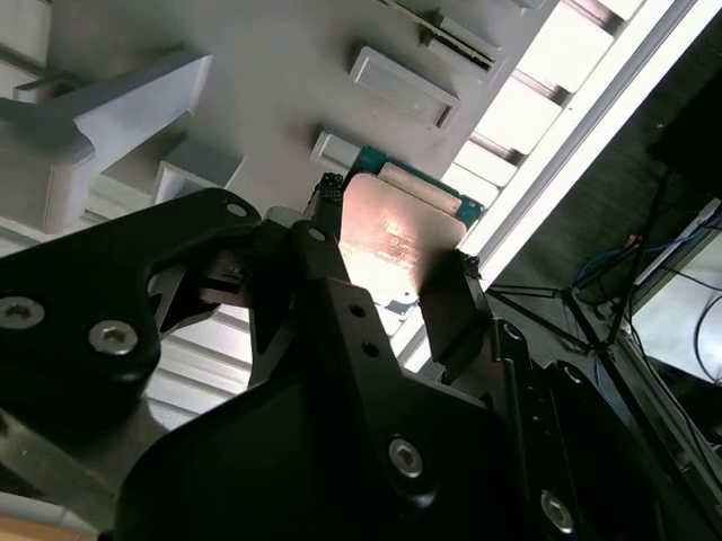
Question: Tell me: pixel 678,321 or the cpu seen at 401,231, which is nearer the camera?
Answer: Should be the cpu seen at 401,231.

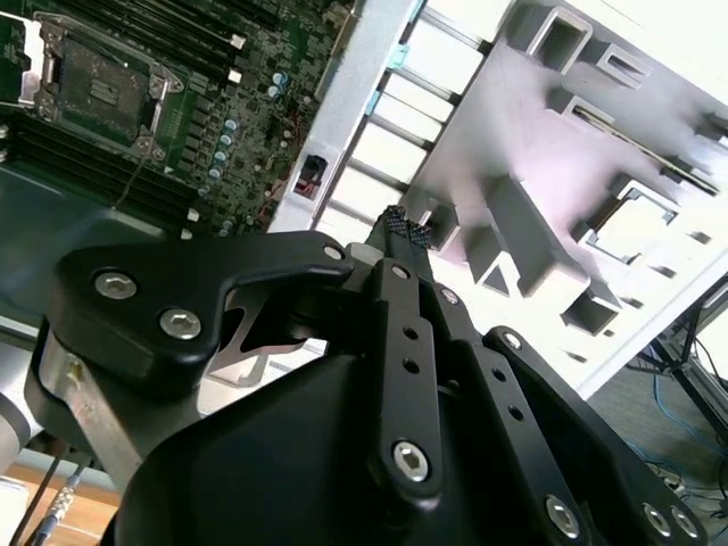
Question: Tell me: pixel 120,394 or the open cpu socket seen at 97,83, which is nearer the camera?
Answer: Should be pixel 120,394.

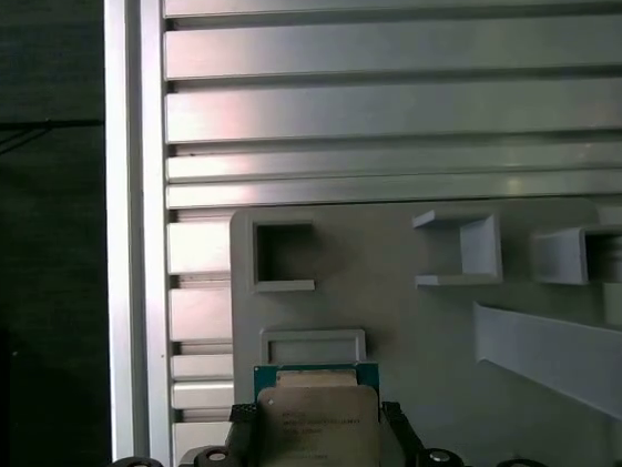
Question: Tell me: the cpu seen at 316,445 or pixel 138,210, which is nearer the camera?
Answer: Should be the cpu seen at 316,445.

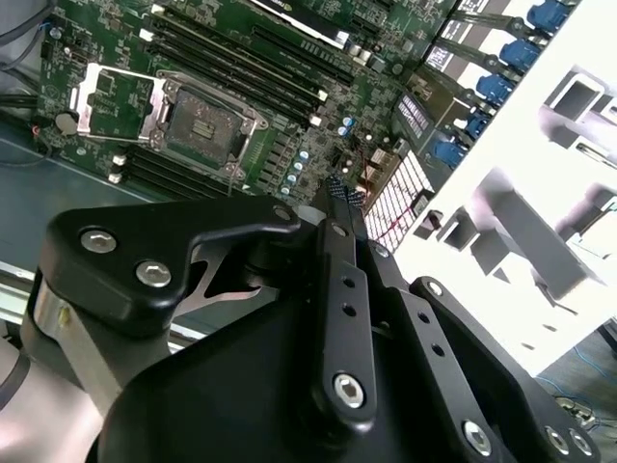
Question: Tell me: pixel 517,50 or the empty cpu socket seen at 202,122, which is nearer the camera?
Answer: Should be pixel 517,50.

